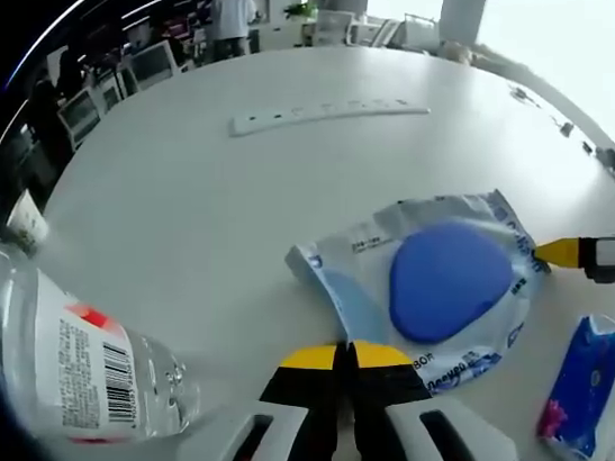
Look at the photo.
Q: Camera-to-white power strip located at (326, 114) range?
A) 502 mm
B) 293 mm
C) 1478 mm
D) 862 mm
A: B
Q: Between pixel (480, 325) and the white table located at (214, 213), what's the distance?
A) 141 mm
B) 222 mm
C) 350 mm
A: B
Q: How much more depth does the white table located at (214, 213) have than pixel (271, 262)?
A) 58 mm
B) 110 mm
C) 31 mm
D) 207 mm
A: C
Q: Camera distance of pixel (333, 386)?
A) 70 mm
B) 42 mm
A: A
Q: distance from camera to pixel (178, 292)?
A) 484 mm
B) 150 mm
C) 269 mm
A: B
Q: What's the depth to pixel (290, 304)?
A) 91 mm
B) 144 mm
A: B
